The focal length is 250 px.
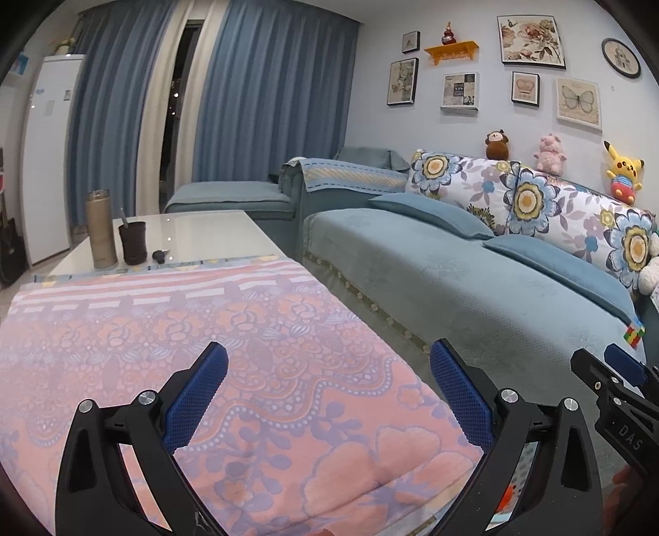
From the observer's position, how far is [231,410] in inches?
8.45

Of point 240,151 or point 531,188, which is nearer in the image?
point 531,188

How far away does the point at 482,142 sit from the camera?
120.6 centimetres

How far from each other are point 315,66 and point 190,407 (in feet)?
9.403

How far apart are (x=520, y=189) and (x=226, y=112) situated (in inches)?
90.38

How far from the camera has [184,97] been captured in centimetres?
156.3

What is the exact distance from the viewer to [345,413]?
23.0cm

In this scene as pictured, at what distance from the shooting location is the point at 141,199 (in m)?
1.717

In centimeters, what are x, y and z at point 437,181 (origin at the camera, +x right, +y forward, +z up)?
(56.7, 119.5, 48.3)

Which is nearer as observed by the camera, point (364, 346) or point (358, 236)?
point (364, 346)

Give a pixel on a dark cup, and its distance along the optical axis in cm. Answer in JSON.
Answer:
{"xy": [133, 243], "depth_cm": 46.6}

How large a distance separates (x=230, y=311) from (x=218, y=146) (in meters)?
2.132

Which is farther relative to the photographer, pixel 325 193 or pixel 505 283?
pixel 325 193

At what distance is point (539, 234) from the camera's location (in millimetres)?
754

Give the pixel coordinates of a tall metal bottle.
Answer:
[101,229]

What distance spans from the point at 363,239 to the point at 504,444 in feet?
2.811

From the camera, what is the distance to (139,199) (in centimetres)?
170.7

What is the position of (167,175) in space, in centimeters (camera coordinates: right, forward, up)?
(-150.9, 187.3, 90.2)

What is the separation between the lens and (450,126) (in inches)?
54.20
